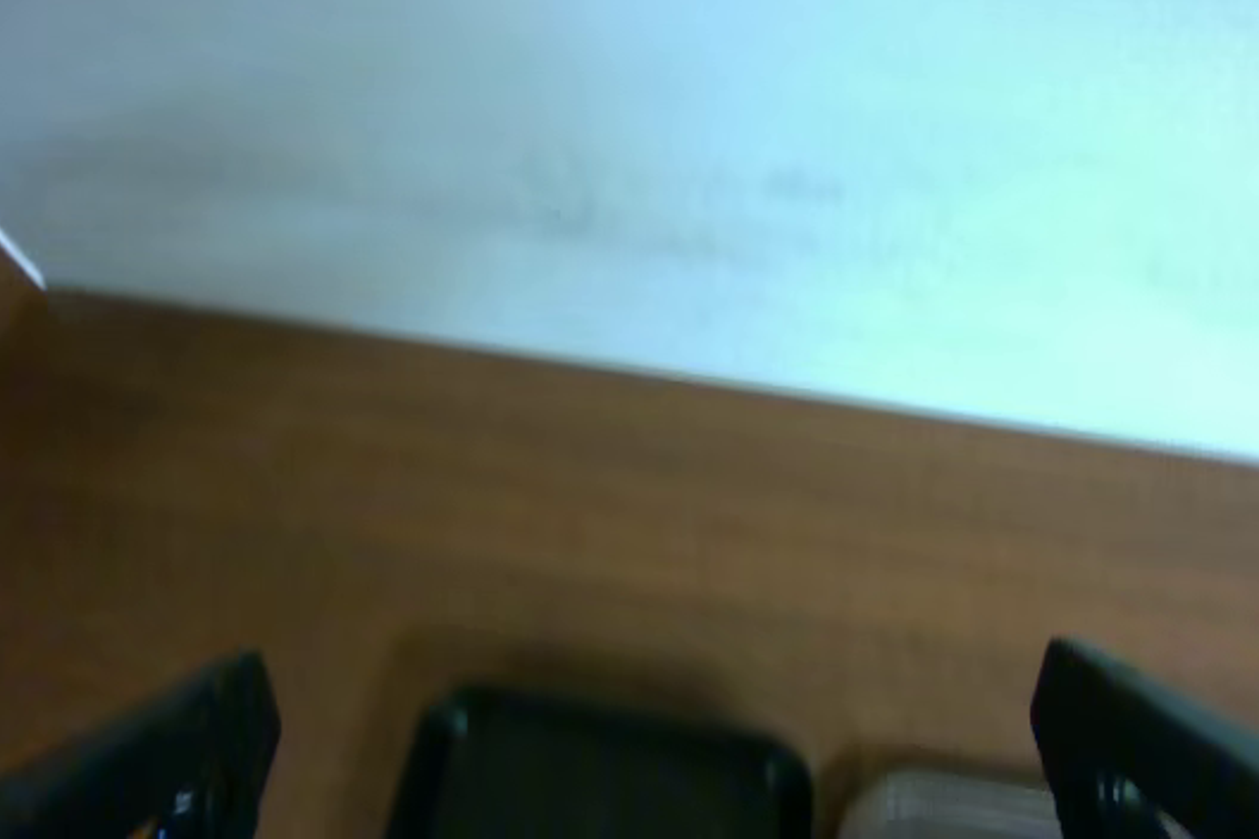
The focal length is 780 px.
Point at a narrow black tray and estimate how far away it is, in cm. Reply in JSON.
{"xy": [532, 766], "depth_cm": 38.6}
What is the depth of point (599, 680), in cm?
41.2
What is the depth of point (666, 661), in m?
0.418
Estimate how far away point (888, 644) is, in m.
0.426
